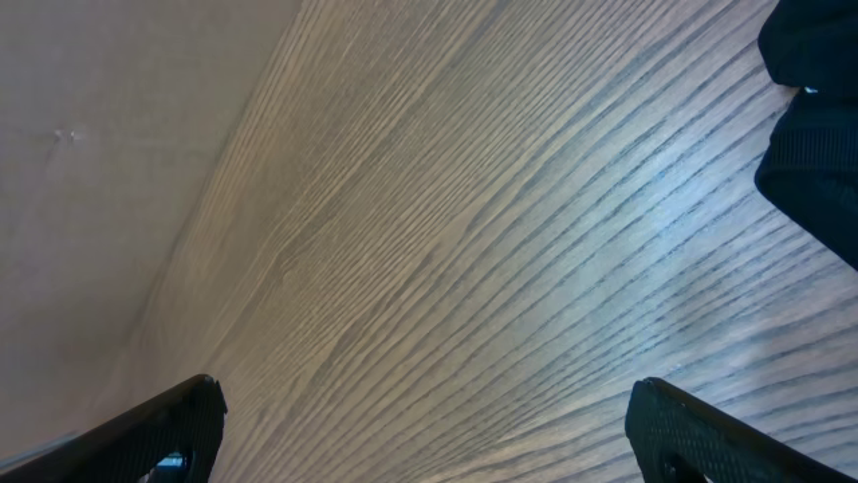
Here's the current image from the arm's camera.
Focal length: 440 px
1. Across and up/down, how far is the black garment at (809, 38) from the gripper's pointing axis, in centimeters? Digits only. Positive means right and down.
(13.9, -7.2)
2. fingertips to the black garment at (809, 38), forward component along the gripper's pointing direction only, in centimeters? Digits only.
10.3
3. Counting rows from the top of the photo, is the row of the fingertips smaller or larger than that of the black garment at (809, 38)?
larger
